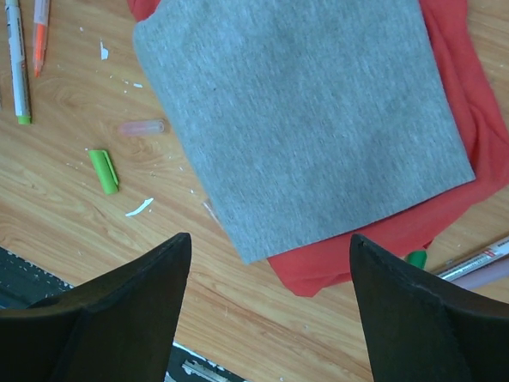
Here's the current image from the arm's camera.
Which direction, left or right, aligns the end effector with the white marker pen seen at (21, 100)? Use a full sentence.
To bring the tool in line with the white marker pen seen at (21, 100), nudge it left.
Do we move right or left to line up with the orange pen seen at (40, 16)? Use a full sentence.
With the gripper as reference, the orange pen seen at (40, 16) sits to the left.
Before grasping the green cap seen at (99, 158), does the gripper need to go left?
yes
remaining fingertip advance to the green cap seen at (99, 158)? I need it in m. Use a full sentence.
Ignoring sideways offset, the green cap seen at (99, 158) is ahead of the fingertips along the approach axis by 0.133 metres.
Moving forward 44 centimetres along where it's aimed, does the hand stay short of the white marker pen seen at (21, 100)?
no
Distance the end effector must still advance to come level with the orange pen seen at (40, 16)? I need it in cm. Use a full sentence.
The along-axis distance from the fingertips to the orange pen seen at (40, 16) works out to 21.6 centimetres.
